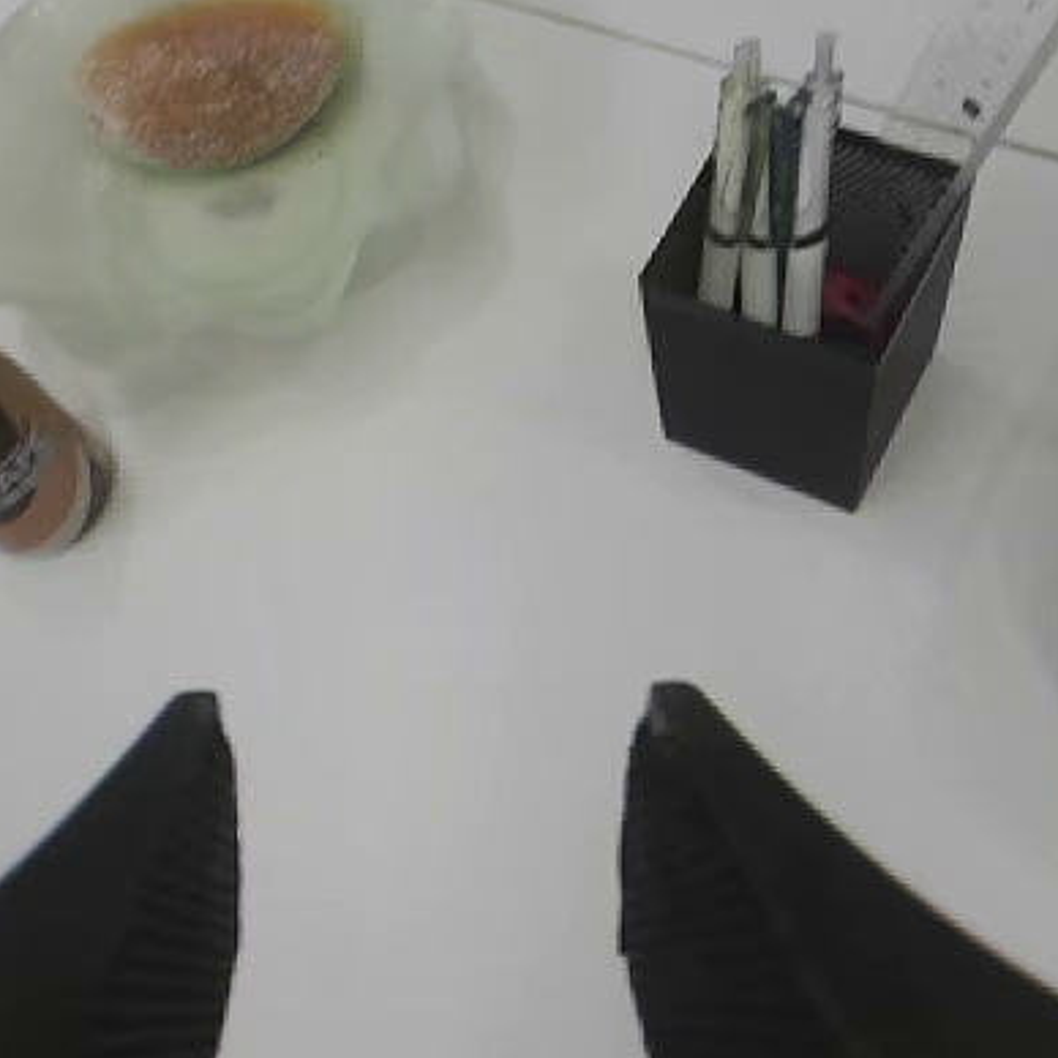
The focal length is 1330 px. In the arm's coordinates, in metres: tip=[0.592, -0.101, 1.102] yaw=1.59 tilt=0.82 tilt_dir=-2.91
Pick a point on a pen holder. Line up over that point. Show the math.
Pen holder: pixel (803, 413)
Where the gripper would land: (636, 895)
Gap right in the image ≈ 0.064 m
Gap up in the image ≈ 0.135 m
Image right, in the arm's axes = (cos(yaw), sin(yaw)) = (cos(1.59), sin(1.59)) = (-0.019, 1.000)
Image up, in the arm's axes = (-sin(yaw), cos(yaw)) = (-1.000, -0.019)
Move = gap right × image right + gap up × image up = 0.064 × (-0.019, 1.000) + 0.135 × (-1.000, -0.019) = (-0.136, 0.061) m
Target = tip + move = (0.592, -0.101) + (-0.136, 0.061) = (0.456, -0.040) m
Length of the move = √((-0.136)² + 0.061²) = 0.149 m
Already lined up (within 0.02 m)? 0.149 ≥ 0.02, so no
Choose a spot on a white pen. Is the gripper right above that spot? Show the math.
White pen: pixel (743, 80)
Where the gripper would land: (636, 895)
Gap right in the image ≈ 0.052 m
Gap up in the image ≈ 0.212 m
Image right, in the arm's axes = (cos(yaw), sin(yaw)) = (cos(1.59), sin(1.59)) = (-0.019, 1.000)
Image up, in the arm's axes = (-sin(yaw), cos(yaw)) = (-1.000, -0.019)
Move = gap right × image right + gap up × image up = 0.052 × (-0.019, 1.000) + 0.212 × (-1.000, -0.019) = (-0.213, 0.048) m
Target = tip + move = (0.592, -0.101) + (-0.213, 0.048) = (0.379, -0.053) m
Length of the move = √((-0.213)² + 0.048²) = 0.218 m
Lined up (within 0.02 m)? 0.218 ≥ 0.02, so no
